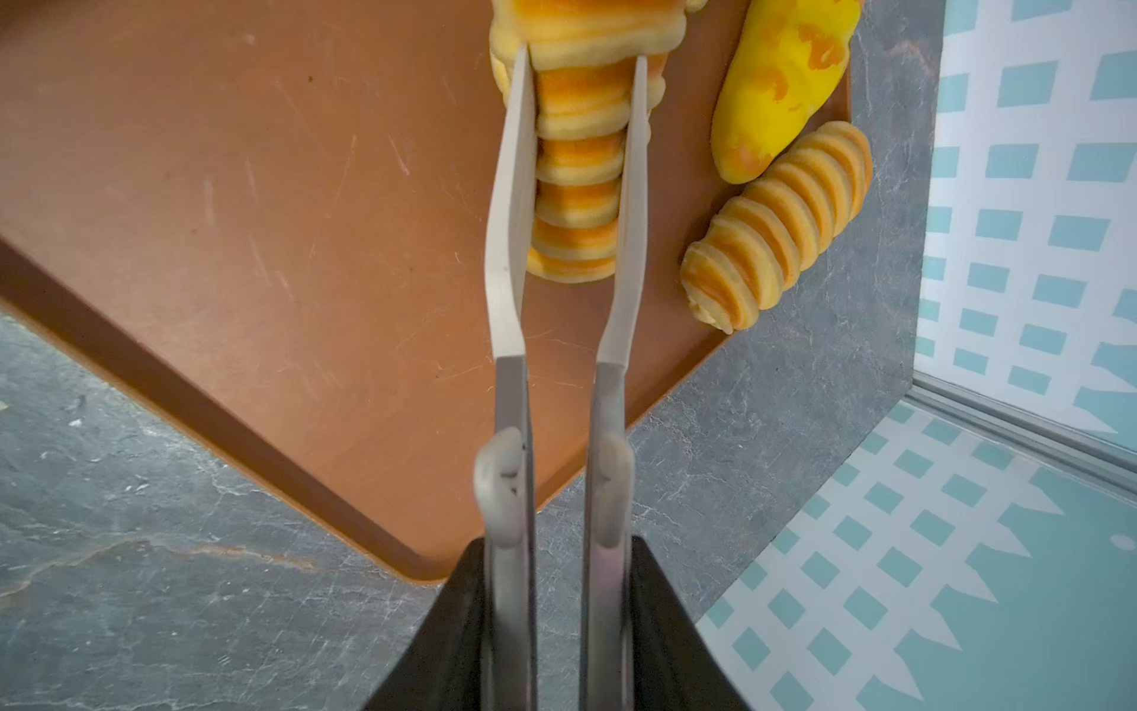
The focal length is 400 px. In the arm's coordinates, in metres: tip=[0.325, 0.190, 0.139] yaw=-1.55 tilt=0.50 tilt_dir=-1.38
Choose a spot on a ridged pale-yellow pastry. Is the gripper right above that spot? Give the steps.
Ridged pale-yellow pastry: at (771, 230)
Going straight down, the gripper lands at: (433, 362)
Offset right in the image ≈ 0.186 m
Offset up in the image ≈ 0.052 m
Image right, in the arm's axes = (cos(yaw), sin(yaw)) = (cos(-1.55), sin(-1.55)) = (0.021, -1.000)
Image up, in the arm's axes = (-sin(yaw), cos(yaw)) = (1.000, 0.021)
Move = offset right × image right + offset up × image up = 0.186 × (0.021, -1.000) + 0.052 × (1.000, 0.021) = (0.056, -0.185) m
New position = tip + move = (0.325, 0.190) + (0.056, -0.185) = (0.381, 0.005) m
Length of the move = √(0.056² + (-0.185)²) = 0.193 m
Lined up (within 0.02 m)? 0.193 ≥ 0.02, so no
